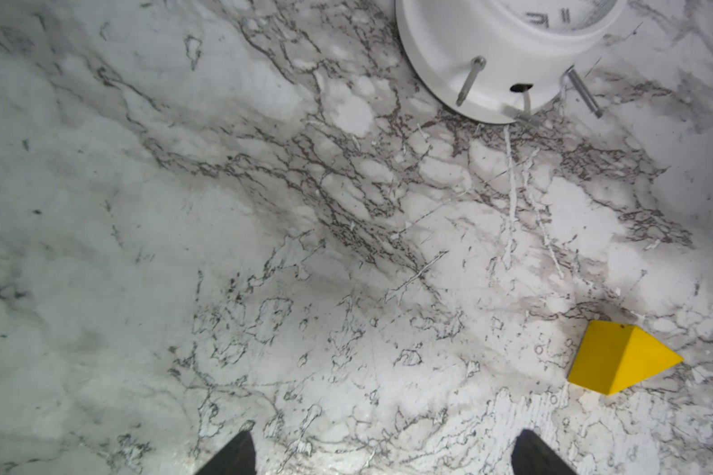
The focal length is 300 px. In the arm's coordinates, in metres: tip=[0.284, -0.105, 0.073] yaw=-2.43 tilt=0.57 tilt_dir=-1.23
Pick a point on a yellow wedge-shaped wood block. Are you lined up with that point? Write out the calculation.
Yellow wedge-shaped wood block: pixel (620, 356)
Going straight down, the gripper lands at: (349, 386)
Error right in the picture ≈ 0.146 m
Error up in the picture ≈ 0.014 m
Picture right, in the arm's axes = (cos(yaw), sin(yaw)) = (cos(-2.43), sin(-2.43)) = (-0.757, -0.653)
Picture up, in the arm's axes = (-sin(yaw), cos(yaw)) = (0.653, -0.757)
Move = error right * picture right + error up * picture up = 0.146 * (-0.757, -0.653) + 0.014 * (0.653, -0.757) = (-0.101, -0.106) m
New position = tip + move = (0.284, -0.105) + (-0.101, -0.106) = (0.183, -0.211) m
Length of the move = sqrt((-0.101)^2 + (-0.106)^2) = 0.146 m
Lined up (within 0.02 m)? 0.146 >= 0.02, so no
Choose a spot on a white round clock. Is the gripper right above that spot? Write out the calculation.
White round clock: pixel (494, 53)
Going straight down, the gripper lands at: (349, 386)
Error right in the picture ≈ 0.062 m
Error up in the picture ≈ 0.154 m
Picture right, in the arm's axes = (cos(yaw), sin(yaw)) = (cos(-2.43), sin(-2.43)) = (-0.757, -0.653)
Picture up, in the arm's axes = (-sin(yaw), cos(yaw)) = (0.653, -0.757)
Move = error right * picture right + error up * picture up = 0.062 * (-0.757, -0.653) + 0.154 * (0.653, -0.757) = (0.054, -0.157) m
New position = tip + move = (0.284, -0.105) + (0.054, -0.157) = (0.338, -0.262) m
Length of the move = sqrt(0.054^2 + (-0.157)^2) = 0.166 m
Lined up (within 0.02 m)? 0.166 >= 0.02, so no
